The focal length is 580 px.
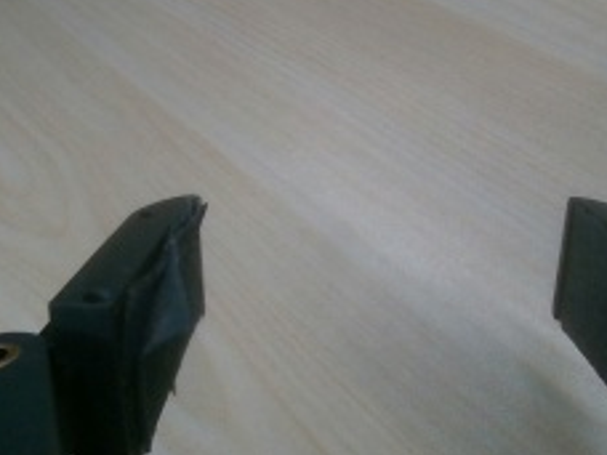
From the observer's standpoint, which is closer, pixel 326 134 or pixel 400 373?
pixel 400 373

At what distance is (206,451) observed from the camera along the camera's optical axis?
13.6cm

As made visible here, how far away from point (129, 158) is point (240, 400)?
3.36 inches

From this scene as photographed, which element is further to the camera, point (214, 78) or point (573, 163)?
point (214, 78)

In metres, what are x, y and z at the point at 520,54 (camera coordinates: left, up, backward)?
(-0.064, 0.051, -0.164)

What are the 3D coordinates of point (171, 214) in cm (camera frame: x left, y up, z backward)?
(2.0, 0.2, -8.9)

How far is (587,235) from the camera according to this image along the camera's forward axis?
0.290 ft

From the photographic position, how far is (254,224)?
0.160m

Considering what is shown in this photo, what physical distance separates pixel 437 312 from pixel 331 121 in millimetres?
65

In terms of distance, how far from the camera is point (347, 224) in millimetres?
153

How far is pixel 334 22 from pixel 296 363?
11.1cm

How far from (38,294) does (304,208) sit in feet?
0.260

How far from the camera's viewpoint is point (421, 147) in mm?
158

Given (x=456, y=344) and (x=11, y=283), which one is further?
(x=11, y=283)

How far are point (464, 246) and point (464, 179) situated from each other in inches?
0.75

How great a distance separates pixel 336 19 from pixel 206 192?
7.3cm

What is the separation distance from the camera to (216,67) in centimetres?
19.1

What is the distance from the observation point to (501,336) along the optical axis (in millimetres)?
131

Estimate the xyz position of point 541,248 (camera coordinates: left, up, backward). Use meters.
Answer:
(-0.058, -0.005, -0.138)

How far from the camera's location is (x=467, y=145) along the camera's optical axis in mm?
155

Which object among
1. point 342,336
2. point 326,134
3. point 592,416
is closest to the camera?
point 592,416

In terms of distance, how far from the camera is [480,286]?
5.41 inches

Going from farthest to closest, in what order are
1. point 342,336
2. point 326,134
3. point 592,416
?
point 326,134 > point 342,336 > point 592,416
